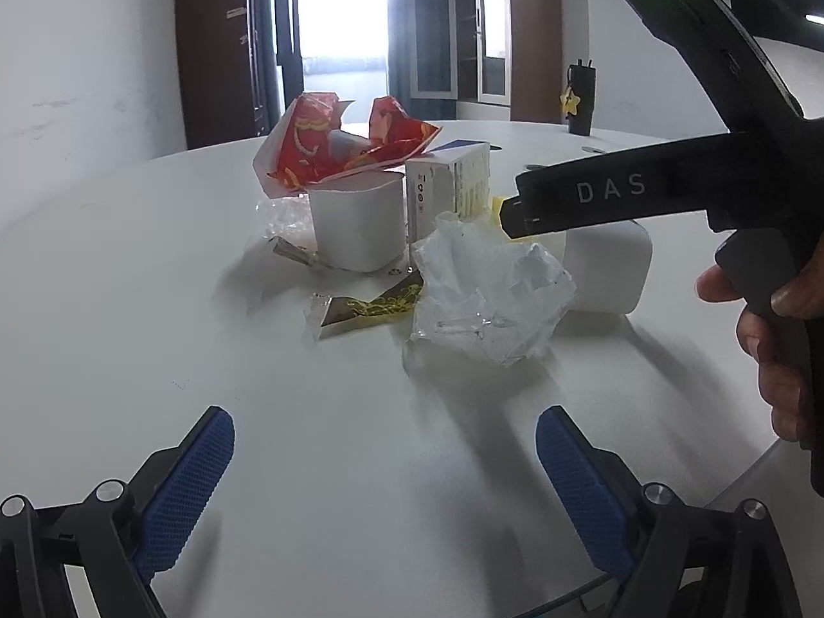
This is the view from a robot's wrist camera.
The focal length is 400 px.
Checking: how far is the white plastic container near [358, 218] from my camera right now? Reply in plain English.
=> 258 mm from the camera.
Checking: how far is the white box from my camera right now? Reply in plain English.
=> 245 mm from the camera.
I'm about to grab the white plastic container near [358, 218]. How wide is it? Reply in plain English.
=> About 66 mm, judging by the image.
